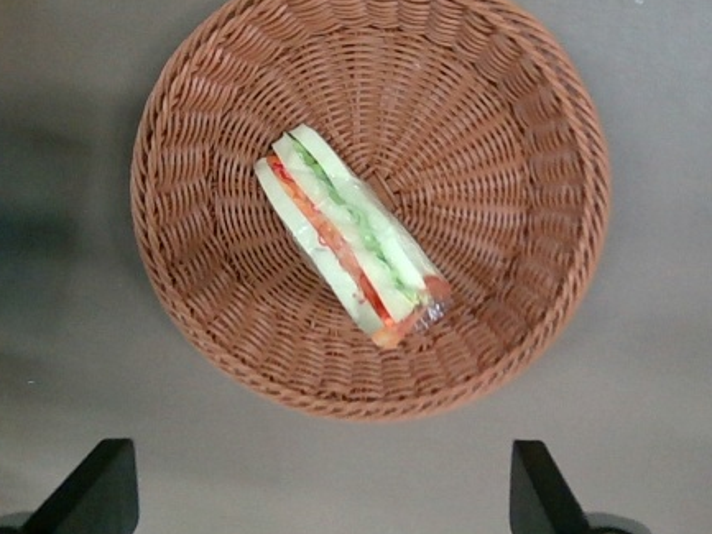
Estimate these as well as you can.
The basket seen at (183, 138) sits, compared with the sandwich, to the left in the photo.
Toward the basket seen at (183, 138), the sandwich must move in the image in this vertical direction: up.
